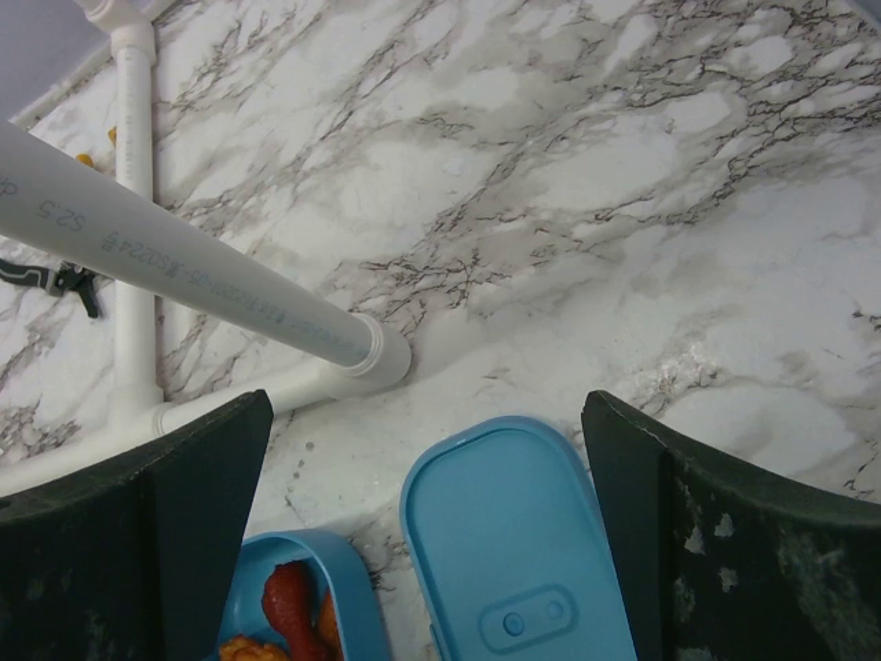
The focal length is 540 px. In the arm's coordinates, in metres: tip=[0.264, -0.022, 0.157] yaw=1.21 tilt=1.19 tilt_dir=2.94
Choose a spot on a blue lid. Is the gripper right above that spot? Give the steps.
Blue lid: at (500, 508)
Going straight down, the gripper lands at: (536, 445)
Gap right in the image ~ -0.021 m
Gap up in the image ~ -0.030 m
Image right, in the arm's axes = (cos(yaw), sin(yaw)) = (cos(1.21), sin(1.21)) = (0.353, 0.936)
Image up, in the arm's axes = (-sin(yaw), cos(yaw)) = (-0.936, 0.353)
Move = gap right * image right + gap up * image up = -0.021 * (0.353, 0.936) + (-0.030) * (-0.936, 0.353) = (0.021, -0.030) m
New position = tip + move = (0.264, -0.022) + (0.021, -0.030) = (0.285, -0.052) m
Length of the move = sqrt(0.021**2 + (-0.030)**2) = 0.037 m
Lined up (within 0.02 m)? 0.037 >= 0.02, so no
